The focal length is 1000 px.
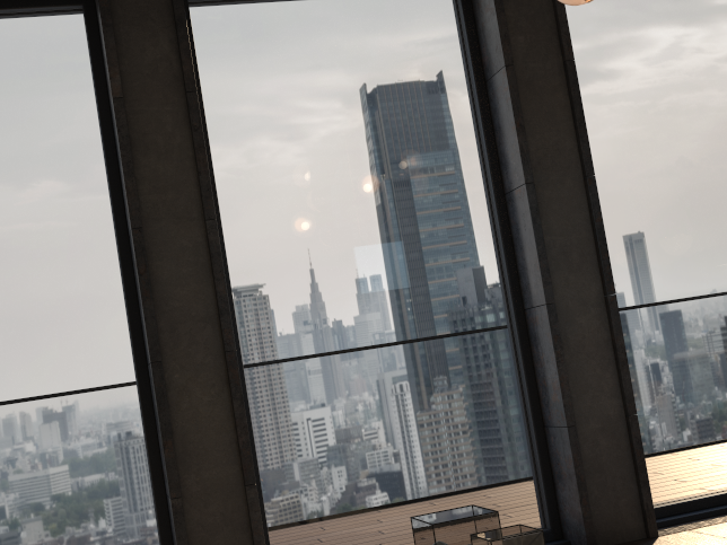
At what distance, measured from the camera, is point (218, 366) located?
14.6 feet

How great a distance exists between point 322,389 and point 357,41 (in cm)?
178

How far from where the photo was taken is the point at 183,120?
4.56 metres

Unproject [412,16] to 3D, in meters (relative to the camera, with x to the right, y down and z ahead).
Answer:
(0.25, -1.32, 5.22)

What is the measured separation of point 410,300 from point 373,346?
306 mm

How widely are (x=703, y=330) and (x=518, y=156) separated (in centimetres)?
146

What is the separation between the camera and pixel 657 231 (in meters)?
5.42

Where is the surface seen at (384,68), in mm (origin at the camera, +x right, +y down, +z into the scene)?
(105, -1042, 5140)

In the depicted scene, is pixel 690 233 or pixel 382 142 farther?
pixel 690 233

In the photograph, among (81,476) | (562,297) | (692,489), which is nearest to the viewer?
(81,476)

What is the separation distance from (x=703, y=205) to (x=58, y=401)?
3.54 meters

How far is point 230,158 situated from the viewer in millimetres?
4871

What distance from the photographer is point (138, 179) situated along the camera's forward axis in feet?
14.7

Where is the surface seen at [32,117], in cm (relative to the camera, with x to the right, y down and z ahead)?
(-155, -72, 465)

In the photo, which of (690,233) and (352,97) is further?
(690,233)

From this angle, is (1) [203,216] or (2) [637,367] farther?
(2) [637,367]

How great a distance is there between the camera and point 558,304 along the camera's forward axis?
194 inches

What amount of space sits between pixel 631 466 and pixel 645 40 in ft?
7.65

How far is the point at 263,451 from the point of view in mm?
4715

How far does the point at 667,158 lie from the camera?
5496 mm

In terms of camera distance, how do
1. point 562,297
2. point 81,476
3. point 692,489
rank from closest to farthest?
point 81,476
point 562,297
point 692,489

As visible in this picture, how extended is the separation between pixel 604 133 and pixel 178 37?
232 centimetres

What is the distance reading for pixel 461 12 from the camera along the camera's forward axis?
527cm
